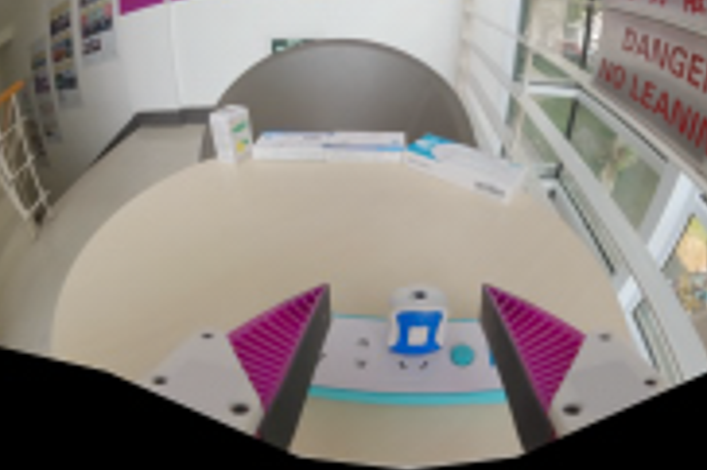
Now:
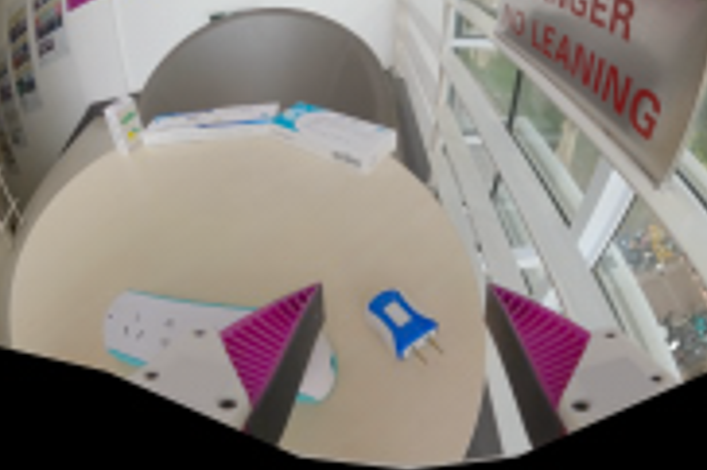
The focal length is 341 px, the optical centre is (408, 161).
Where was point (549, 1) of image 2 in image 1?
[650, 61]
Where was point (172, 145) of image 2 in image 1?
[291, 162]
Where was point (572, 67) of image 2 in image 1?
[670, 118]
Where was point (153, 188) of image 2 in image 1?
[280, 202]
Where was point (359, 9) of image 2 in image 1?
[422, 48]
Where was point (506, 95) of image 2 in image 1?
hidden
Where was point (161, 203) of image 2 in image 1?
[295, 219]
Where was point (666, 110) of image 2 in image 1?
out of view
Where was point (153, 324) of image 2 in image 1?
[334, 342]
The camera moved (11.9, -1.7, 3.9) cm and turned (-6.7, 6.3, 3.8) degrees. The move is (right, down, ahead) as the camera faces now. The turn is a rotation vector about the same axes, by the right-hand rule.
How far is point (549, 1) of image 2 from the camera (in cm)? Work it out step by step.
In image 1: (650, 61)
Lens distortion: too large to triangulate
Depth by eye ≈ 35.1 cm
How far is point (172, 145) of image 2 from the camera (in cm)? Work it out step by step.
In image 1: (291, 162)
Lens distortion: too large to triangulate
Depth by eye ≈ 39.8 cm
